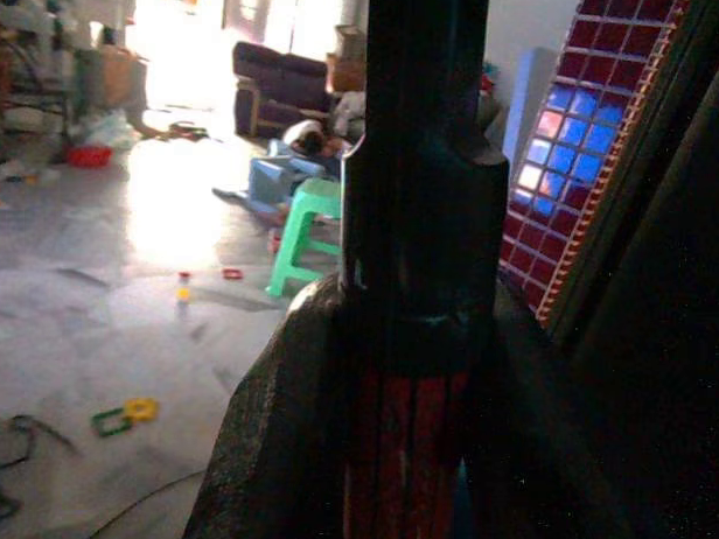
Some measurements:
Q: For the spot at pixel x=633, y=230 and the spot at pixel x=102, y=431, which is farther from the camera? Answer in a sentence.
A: It's the spot at pixel x=102, y=431.
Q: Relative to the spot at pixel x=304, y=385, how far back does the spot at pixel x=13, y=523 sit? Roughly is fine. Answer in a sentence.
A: It's 78 centimetres deeper.
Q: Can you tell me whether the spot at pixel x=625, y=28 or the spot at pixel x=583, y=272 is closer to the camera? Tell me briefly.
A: Going with the spot at pixel x=625, y=28.
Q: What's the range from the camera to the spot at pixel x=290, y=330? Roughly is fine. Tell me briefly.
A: Roughly 7 centimetres from the viewpoint.
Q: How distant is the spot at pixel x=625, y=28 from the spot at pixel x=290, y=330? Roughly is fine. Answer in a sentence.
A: I'd say 91 centimetres.
